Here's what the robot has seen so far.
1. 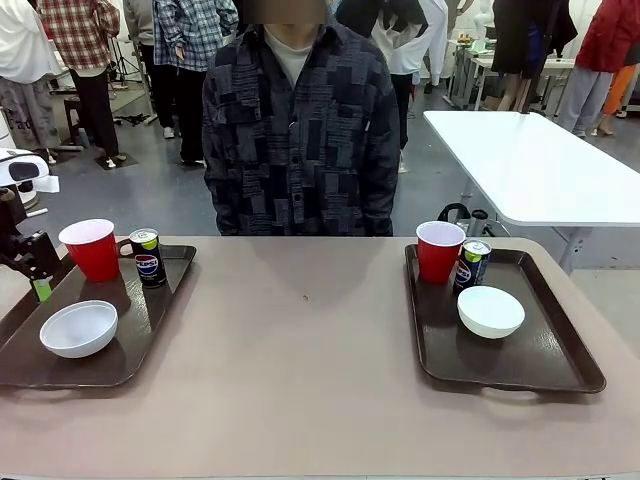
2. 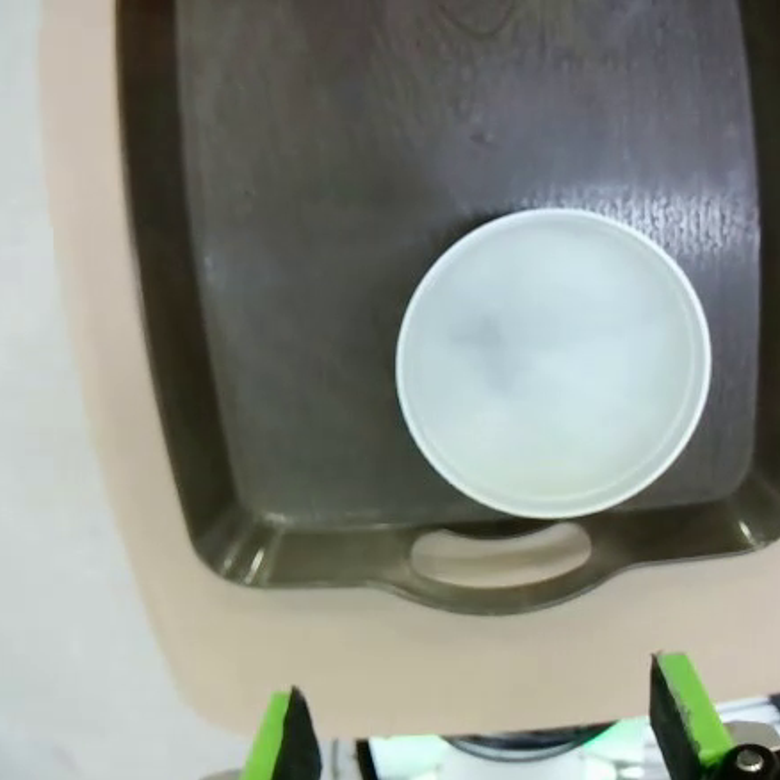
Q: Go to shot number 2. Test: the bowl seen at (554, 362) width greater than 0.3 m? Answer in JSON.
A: {"result": false}
